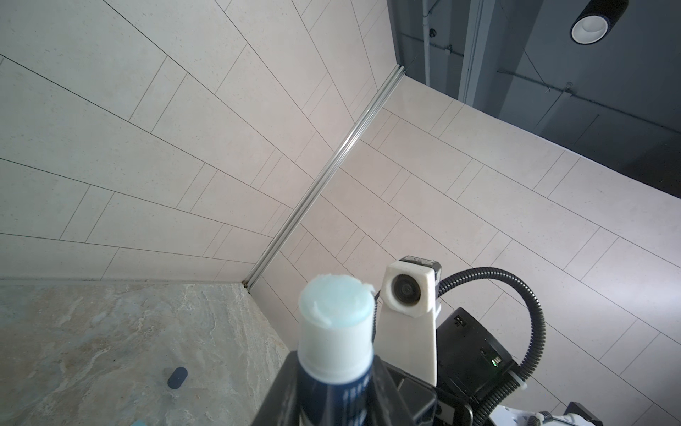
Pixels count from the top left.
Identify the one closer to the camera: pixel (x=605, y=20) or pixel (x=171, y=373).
pixel (x=171, y=373)
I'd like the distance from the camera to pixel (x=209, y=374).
52 centimetres
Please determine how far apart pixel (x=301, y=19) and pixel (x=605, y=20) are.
189 centimetres
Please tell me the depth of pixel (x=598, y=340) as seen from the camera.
56 centimetres
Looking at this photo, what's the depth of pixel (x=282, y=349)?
75 centimetres
